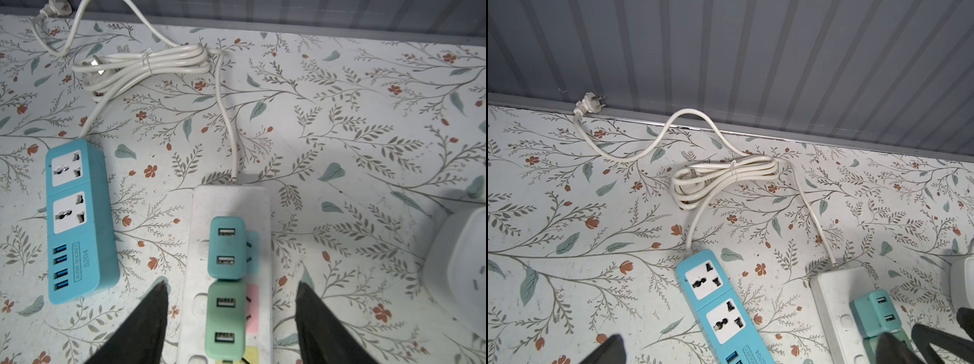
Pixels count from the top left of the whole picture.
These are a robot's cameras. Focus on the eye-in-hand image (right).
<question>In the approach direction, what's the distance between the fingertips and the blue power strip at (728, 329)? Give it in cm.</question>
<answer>approximately 12.8 centimetres</answer>
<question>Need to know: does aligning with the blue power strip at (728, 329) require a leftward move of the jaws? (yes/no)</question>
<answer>yes</answer>
